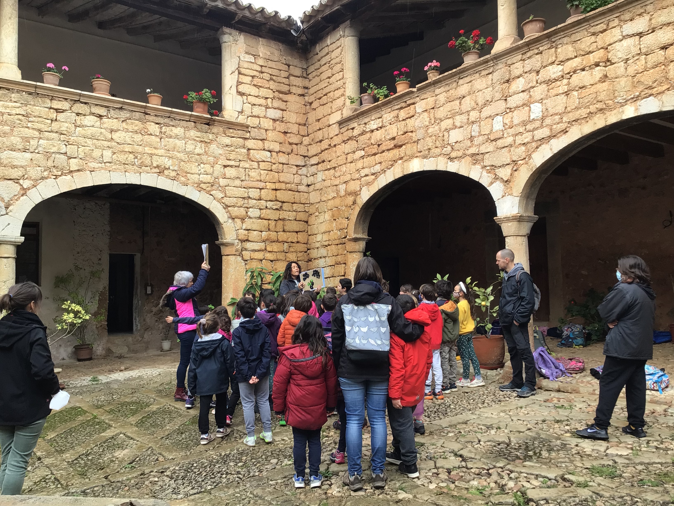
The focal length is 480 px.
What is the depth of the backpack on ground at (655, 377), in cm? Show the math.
Edge pixels: (662, 368), (661, 394)
Real size ≈ 26.3 cm
Size in pixels = √((662 - 661)² + (394 - 368)²) = 26 px
Distance from the camera = focal length × real size / size in pixels = 480 × 26.3 / 26 = 485.5 cm
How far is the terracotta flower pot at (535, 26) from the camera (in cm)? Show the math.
Edge pixels: (521, 26), (544, 26)
Real size ≈ 27.7 cm
Size in pixels = 544 - 521 = 23 px
Distance from the camera = focal length × real size / size in pixels = 480 × 27.7 / 23 = 578.1 cm
